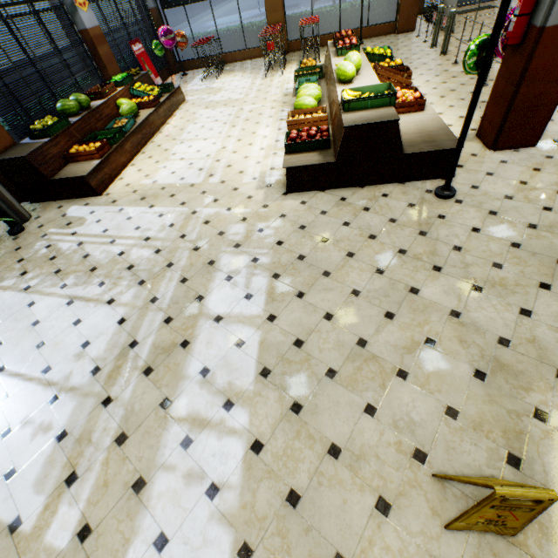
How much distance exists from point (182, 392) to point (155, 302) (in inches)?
51.9

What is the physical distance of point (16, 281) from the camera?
4.30m

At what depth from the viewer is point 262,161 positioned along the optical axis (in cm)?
567

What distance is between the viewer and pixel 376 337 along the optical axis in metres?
2.76

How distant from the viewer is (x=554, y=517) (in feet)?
5.81

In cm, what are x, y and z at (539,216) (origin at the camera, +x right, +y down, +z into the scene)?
(326, -78, 350)

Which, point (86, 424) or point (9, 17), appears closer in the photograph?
point (86, 424)

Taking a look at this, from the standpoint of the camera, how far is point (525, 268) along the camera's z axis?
3.03m

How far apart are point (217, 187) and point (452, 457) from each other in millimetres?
5028

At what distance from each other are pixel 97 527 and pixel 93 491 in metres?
0.26

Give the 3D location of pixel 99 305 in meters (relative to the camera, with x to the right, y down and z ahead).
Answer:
(-2.35, 0.35, 3.66)

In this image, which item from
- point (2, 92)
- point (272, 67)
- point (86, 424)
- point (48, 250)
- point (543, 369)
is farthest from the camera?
point (272, 67)

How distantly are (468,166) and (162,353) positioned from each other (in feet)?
17.0

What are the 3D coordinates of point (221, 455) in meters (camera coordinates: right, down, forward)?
(-0.47, 1.45, 2.29)

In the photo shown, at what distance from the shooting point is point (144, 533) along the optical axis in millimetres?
2037

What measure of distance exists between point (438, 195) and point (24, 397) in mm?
5643

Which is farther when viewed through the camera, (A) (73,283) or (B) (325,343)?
(A) (73,283)

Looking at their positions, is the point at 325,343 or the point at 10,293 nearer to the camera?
the point at 325,343

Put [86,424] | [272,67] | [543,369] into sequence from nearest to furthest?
[543,369]
[86,424]
[272,67]

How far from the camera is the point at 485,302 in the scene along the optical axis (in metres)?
2.83

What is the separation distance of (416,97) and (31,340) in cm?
703

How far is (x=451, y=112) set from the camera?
5.80m

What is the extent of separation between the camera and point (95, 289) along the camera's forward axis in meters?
3.89
